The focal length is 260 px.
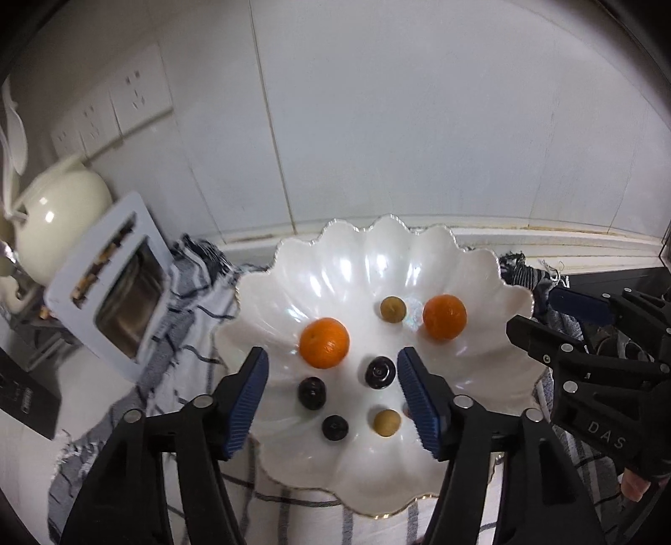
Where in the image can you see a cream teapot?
(57, 222)

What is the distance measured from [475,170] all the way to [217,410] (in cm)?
32.6

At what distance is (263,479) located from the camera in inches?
6.35

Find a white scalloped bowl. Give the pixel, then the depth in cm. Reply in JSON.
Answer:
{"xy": [377, 268], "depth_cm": 29.3}

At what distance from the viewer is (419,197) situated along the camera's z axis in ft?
0.96

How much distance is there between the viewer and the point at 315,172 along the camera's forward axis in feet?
0.90

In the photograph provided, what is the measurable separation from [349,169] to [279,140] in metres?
0.08

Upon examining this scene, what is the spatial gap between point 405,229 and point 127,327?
35.8 centimetres

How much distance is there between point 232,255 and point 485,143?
0.35 m

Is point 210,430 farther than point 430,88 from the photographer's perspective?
No

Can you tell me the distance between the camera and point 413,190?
28.5 centimetres

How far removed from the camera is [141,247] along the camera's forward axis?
0.868 ft

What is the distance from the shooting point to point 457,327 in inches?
8.68

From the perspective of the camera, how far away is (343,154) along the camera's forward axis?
10.14 inches

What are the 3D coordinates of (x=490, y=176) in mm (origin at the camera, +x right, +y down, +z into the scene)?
(191, -121, 262)

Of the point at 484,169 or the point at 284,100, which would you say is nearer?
the point at 284,100

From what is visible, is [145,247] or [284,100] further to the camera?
[145,247]

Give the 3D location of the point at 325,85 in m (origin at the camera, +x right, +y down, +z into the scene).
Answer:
(-0.009, -0.183, 0.203)

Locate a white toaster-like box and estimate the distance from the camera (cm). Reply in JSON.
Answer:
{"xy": [112, 289], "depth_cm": 21.1}

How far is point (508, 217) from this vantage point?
0.988 ft
